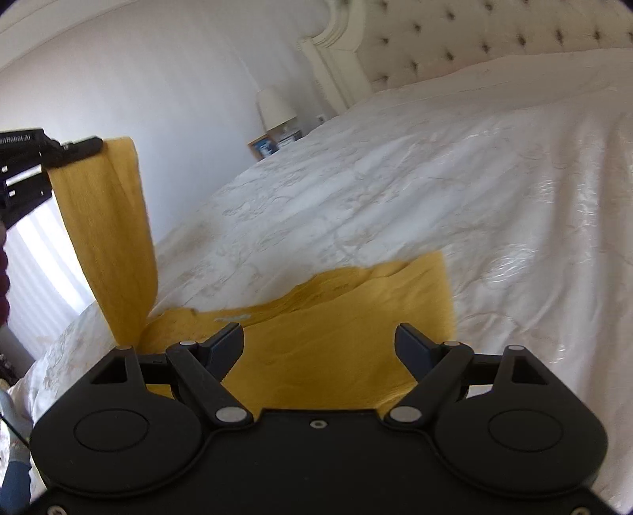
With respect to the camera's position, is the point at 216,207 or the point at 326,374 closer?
the point at 326,374

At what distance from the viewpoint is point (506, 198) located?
0.271 m

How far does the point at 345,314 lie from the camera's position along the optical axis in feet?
0.813

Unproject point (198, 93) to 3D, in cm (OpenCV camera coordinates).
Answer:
(-71.4, -97.5, 141.3)

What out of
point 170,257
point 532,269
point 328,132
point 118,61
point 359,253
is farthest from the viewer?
point 118,61

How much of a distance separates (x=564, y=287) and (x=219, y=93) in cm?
185.9

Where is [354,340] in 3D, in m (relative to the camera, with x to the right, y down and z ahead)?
(0.026, 0.061, 0.221)

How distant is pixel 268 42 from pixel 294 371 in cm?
179.5

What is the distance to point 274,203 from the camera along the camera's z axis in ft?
1.852

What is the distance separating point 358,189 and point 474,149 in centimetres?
18.7

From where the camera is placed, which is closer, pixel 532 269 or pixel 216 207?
pixel 532 269

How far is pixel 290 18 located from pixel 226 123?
2.393 ft

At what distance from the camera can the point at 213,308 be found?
14.92 inches

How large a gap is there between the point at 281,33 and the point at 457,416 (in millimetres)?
1800

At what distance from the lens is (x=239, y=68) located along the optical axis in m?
1.553

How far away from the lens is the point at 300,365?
0.226 metres

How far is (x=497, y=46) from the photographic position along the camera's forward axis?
2.256 ft

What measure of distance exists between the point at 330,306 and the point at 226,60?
6.204ft

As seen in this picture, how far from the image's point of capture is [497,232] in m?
0.244

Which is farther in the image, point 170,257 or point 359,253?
point 170,257

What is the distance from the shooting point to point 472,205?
295 mm

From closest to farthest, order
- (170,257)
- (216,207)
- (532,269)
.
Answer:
(532,269), (170,257), (216,207)

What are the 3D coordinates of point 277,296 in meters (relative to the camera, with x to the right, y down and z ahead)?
(-0.049, 0.040, 0.335)
